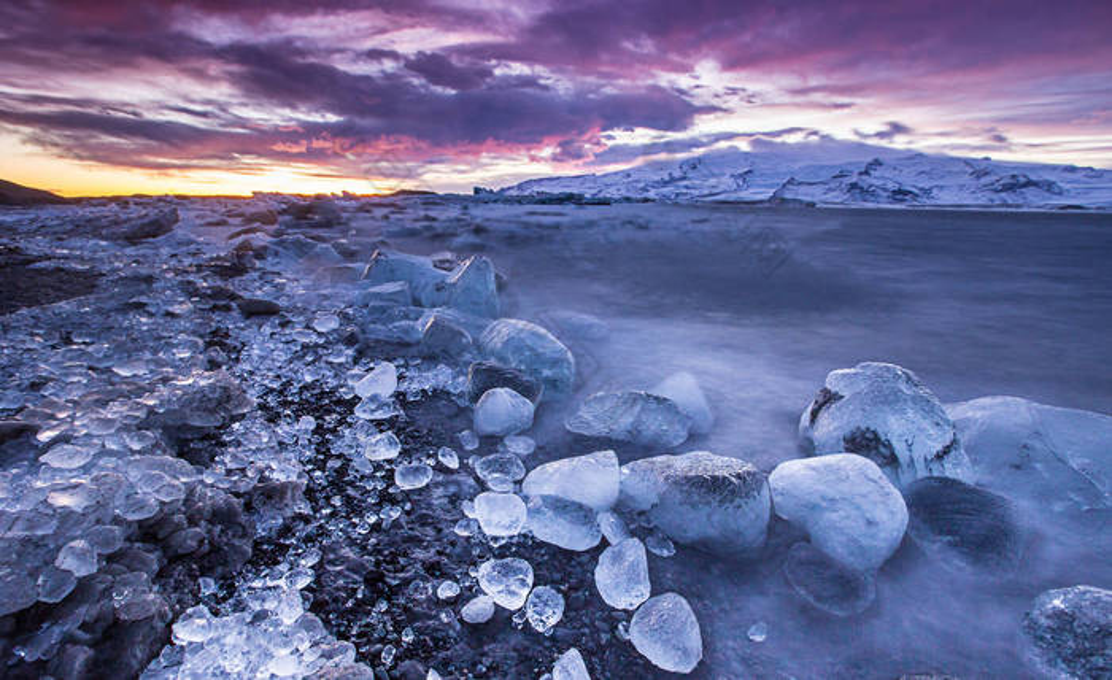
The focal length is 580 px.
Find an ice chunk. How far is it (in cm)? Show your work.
Pixel: (884, 423)
Edge pixels: (815, 397), (968, 459)
Size in pixels = sqrt((968 - 815)^2 + (459 - 397)^2) = 165 px
Physical size: about 55.2 cm
Distance = focal length * physical size / size in pixels = 580 * 55.2 / 165 = 194.0 cm
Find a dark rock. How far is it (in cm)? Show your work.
Pixel: (963, 523)
Edge pixels: (904, 493), (1019, 552)
Size in pixels = sqrt((1019 - 904)^2 + (552 - 493)^2) = 129 px
Physical size: about 37.2 cm
Distance = focal length * physical size / size in pixels = 580 * 37.2 / 129 = 167.3 cm
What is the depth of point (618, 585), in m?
1.52
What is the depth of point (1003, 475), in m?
1.91
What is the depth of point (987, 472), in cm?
194.1
